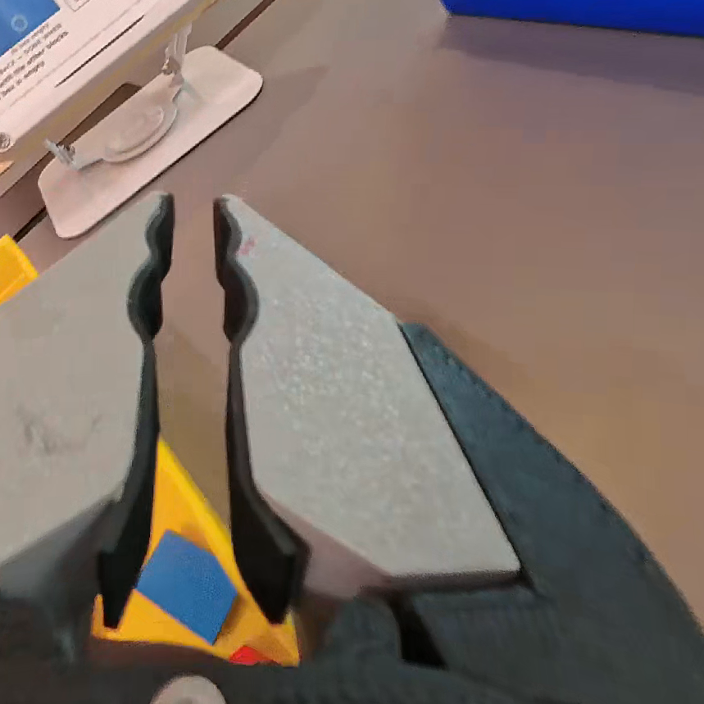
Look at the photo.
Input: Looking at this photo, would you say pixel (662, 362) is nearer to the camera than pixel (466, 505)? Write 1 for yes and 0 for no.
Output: 0
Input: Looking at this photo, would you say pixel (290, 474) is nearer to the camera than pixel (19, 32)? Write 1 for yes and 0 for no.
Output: 1
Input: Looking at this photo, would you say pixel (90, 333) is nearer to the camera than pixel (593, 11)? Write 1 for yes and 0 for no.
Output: 1
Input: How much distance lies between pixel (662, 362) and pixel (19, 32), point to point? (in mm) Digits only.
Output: 430
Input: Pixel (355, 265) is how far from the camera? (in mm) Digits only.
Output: 387
